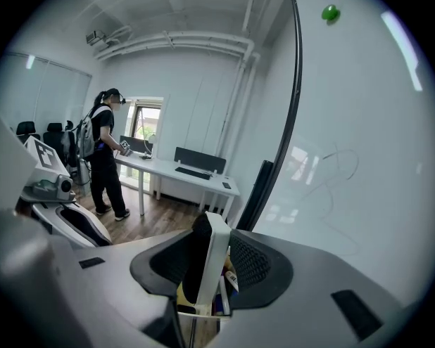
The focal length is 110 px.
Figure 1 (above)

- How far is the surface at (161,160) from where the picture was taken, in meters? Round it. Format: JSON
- {"result_m": 1.5}
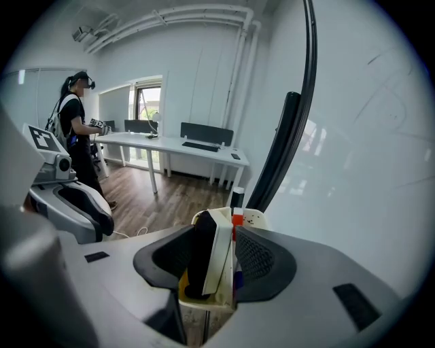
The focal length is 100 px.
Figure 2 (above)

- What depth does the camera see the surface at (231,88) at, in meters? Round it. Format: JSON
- {"result_m": 1.2}
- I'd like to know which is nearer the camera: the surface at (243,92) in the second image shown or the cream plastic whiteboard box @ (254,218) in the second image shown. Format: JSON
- {"result": "cream plastic whiteboard box @ (254,218) in the second image shown"}
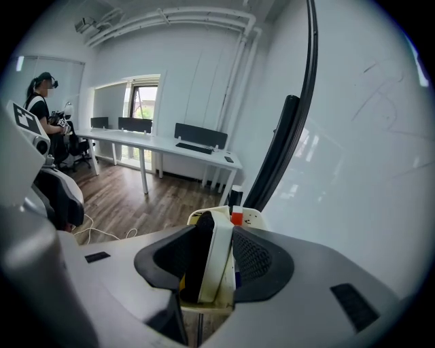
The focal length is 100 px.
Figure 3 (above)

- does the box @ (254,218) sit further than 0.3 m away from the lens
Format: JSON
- {"result": false}
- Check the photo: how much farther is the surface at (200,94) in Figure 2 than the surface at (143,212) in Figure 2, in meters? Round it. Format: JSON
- {"result_m": 0.2}
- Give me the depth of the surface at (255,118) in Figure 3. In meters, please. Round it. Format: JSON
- {"result_m": 1.2}
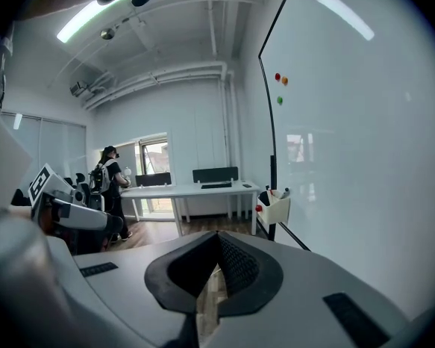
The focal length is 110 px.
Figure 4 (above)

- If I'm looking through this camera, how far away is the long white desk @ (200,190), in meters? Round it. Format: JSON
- {"result_m": 1.5}
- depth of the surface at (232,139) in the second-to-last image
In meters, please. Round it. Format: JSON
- {"result_m": 1.5}
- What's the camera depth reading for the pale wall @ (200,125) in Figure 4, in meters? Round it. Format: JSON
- {"result_m": 2.0}
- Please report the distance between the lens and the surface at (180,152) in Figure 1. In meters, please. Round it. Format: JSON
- {"result_m": 1.6}
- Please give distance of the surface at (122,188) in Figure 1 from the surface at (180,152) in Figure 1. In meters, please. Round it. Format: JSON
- {"result_m": 1.5}
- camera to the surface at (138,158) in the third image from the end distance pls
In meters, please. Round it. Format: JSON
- {"result_m": 2.1}
